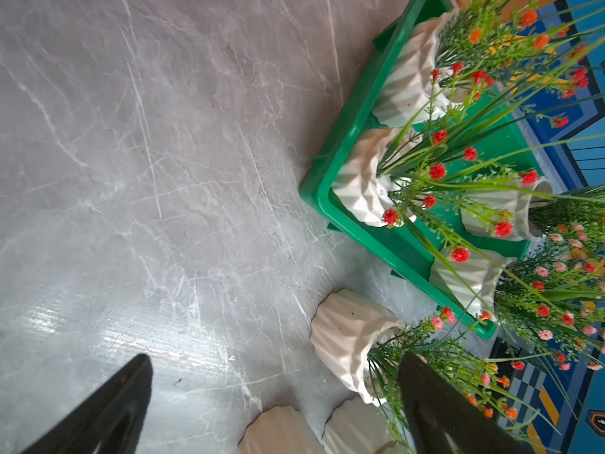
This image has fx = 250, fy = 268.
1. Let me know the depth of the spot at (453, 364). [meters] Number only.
0.235
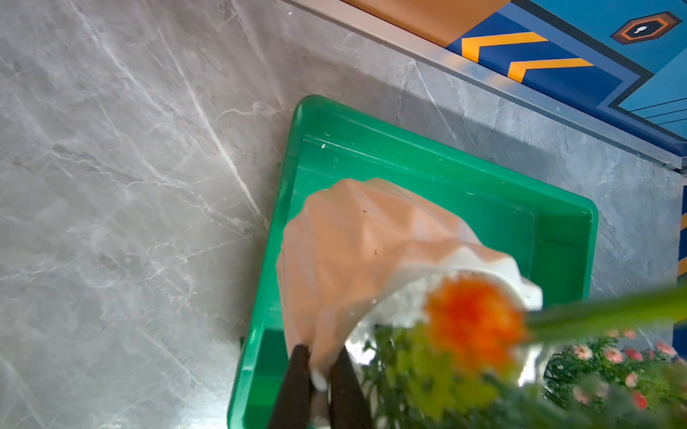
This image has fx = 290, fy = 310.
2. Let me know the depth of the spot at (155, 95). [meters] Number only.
0.228
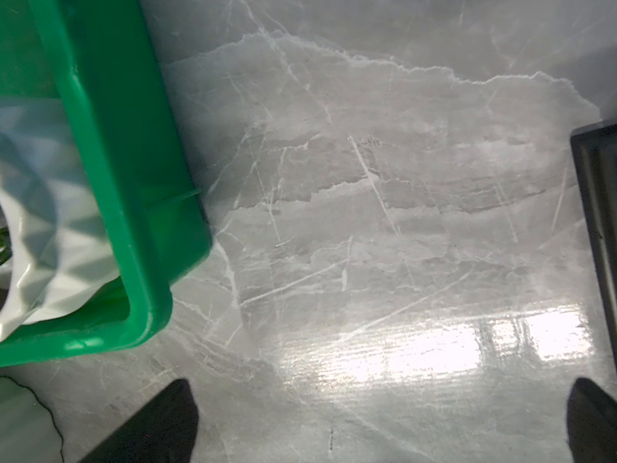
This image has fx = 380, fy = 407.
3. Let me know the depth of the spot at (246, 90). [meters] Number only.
0.197
